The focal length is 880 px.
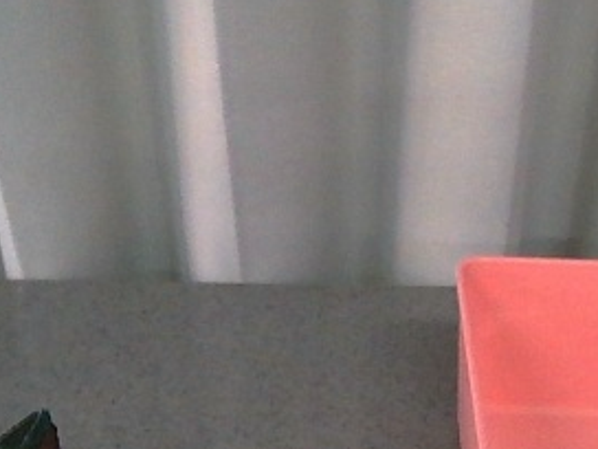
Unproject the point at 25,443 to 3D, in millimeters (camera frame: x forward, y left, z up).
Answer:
(93, 29, -23)

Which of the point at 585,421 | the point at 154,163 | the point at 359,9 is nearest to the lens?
the point at 585,421

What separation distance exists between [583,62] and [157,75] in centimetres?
30.4

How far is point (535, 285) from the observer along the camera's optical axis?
503 mm

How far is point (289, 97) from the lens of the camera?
61.7cm

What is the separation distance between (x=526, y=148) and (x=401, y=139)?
0.090 metres

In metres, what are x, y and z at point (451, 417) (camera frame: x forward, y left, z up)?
(0.537, -0.095, -0.119)

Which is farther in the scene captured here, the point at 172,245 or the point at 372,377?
the point at 172,245

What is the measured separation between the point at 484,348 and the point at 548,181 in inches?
7.59

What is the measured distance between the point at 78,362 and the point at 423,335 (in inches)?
9.36

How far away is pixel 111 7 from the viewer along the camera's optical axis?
2.033 feet

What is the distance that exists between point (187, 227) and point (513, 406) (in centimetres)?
27.6

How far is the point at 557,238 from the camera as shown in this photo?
701 mm

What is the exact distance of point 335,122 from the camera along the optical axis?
2.110 feet

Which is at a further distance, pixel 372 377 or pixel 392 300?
pixel 392 300

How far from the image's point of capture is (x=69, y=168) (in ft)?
2.162

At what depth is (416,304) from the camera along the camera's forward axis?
2.130 ft

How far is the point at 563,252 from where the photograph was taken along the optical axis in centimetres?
70.8

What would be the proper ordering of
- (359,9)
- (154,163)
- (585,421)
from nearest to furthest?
(585,421) < (359,9) < (154,163)

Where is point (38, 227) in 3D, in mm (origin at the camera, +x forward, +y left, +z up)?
(668, 195, -3)

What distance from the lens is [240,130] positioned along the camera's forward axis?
0.613 meters

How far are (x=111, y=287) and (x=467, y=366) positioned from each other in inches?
13.50

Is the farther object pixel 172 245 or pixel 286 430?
pixel 172 245
